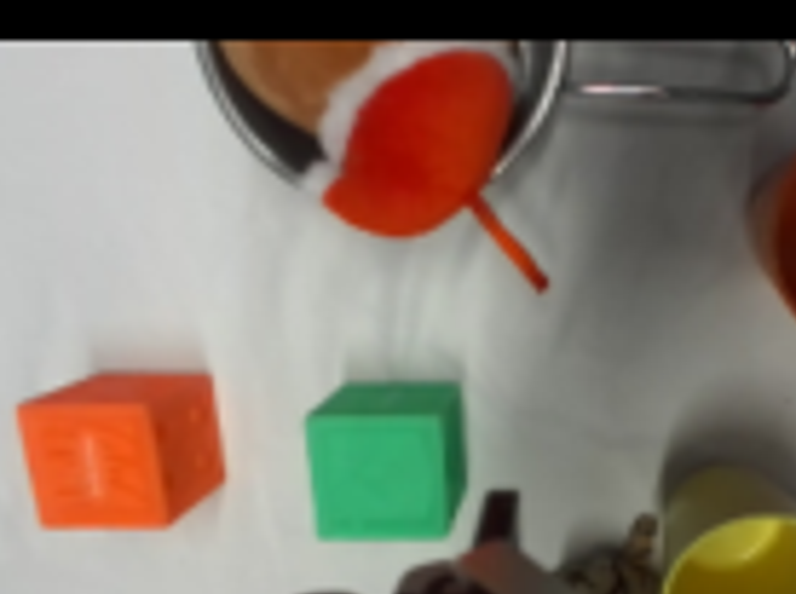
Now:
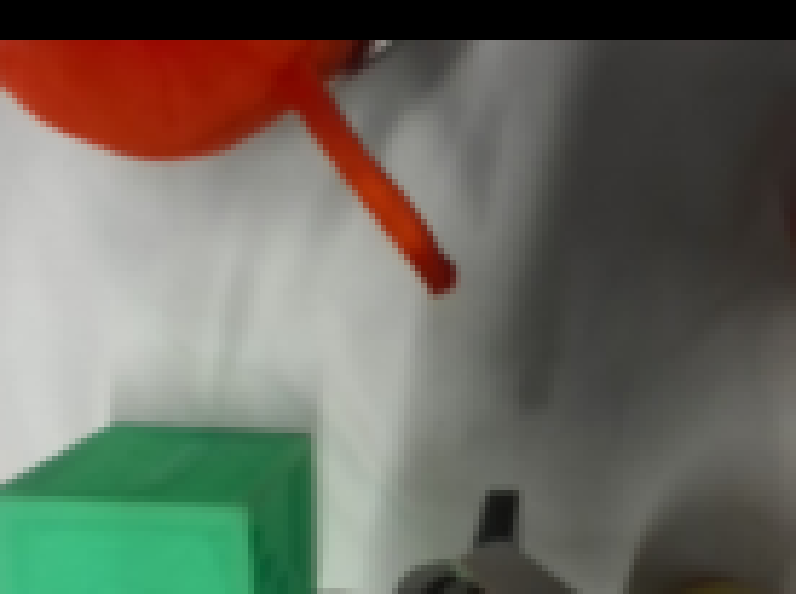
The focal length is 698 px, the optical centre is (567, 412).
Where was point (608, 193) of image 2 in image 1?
[629, 221]
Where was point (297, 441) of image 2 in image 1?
[452, 386]
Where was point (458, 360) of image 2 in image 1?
[545, 330]
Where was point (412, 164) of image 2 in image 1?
[511, 216]
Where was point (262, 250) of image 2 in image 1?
[428, 274]
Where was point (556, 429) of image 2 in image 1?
[608, 369]
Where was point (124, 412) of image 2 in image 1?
[351, 375]
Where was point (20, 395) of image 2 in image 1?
[294, 370]
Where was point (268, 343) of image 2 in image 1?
[433, 328]
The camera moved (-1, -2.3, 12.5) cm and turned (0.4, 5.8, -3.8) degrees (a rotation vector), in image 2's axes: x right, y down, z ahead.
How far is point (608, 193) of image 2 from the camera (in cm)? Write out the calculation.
Match in image 1: (629, 221)
Lens distortion: small
Without the rotation = (629, 221) rotated by (-0.4, -5.8, 3.8) degrees = (570, 229)
Shift in x = 570 − 608 = -38 px
Pixels from centre = 570 − 567 = 3 px
Depth = (focal length × move right − pixels from centre × move ahead) ÷ shift = (698 × (-1) − 3 × 12.5) ÷ (-38) = (-698 − 37.5) ÷ (-38) = -735.5 ÷ (-38) = 19.4 cm
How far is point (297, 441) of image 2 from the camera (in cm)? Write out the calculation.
Match in image 1: (452, 386)
Lens distortion: small
Without the rotation = (452, 386) rotated by (-0.4, -5.8, 3.8) degrees = (380, 380)
Shift in x = 380 − 297 = 83 px
Pixels from centre = 380 − 567 = -187 px
Depth = (focal length × move right − pixels from centre × move ahead) ÷ shift = (698 × (-1) − (-187) × 12.5) ÷ 83 = (-698 − (-2337.5)) ÷ 83 = 1639.5 ÷ 83 = 19.8 cm
